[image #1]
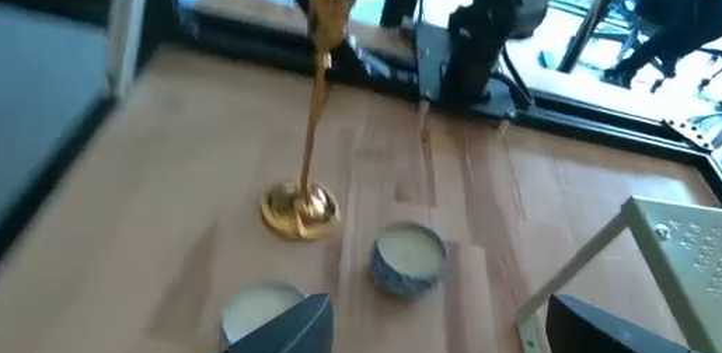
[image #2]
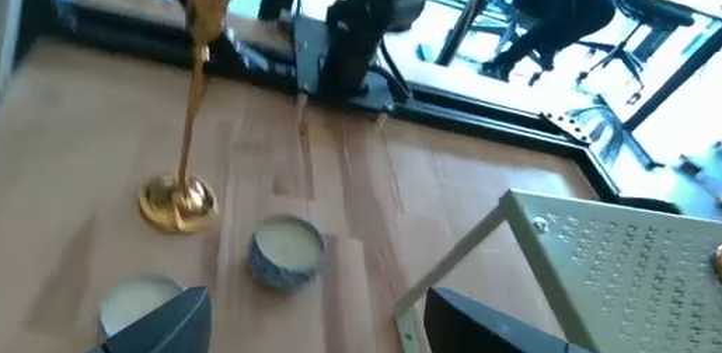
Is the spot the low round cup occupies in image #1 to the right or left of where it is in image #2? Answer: Right
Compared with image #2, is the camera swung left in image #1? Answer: Yes
